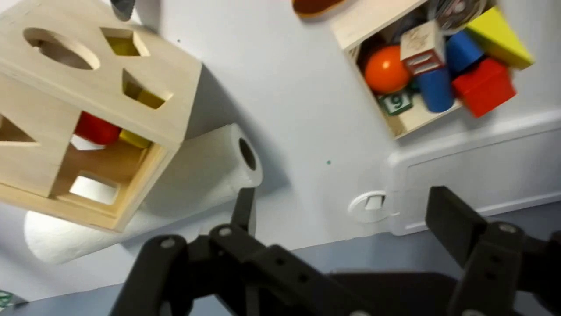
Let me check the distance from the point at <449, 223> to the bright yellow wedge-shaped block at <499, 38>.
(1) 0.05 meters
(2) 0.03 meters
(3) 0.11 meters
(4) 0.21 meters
4
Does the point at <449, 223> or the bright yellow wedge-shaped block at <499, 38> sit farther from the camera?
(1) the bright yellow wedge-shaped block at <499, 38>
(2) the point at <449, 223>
1
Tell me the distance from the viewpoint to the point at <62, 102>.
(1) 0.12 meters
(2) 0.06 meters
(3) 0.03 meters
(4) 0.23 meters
4
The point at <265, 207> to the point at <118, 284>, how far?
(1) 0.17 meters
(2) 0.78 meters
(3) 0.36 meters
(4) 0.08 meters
3
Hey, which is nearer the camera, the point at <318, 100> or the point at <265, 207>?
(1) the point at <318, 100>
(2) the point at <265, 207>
1
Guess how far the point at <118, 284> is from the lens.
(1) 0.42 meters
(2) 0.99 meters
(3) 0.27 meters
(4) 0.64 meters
4
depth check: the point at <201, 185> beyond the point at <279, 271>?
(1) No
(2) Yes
2
